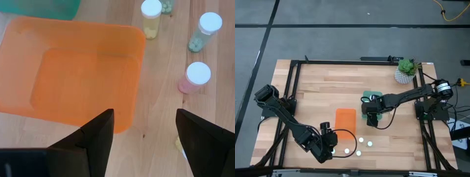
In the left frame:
Q1. What's the along-axis gap between the gripper tips and the pale green bottle near (206, 30)? Roughly is fine.
A1. 4 inches

Q2. Are the gripper and the pink bottle near (196, 78) aligned to within 1 inch? Yes or no?
A2. no

Q3. Which way in the onboard image, up or down, gets the tool pointing at the pale green bottle near (206, 30)?
A3. up

Q4. On which side, left or right, of the fingers is the pale green bottle near (206, 30)?
A4. right

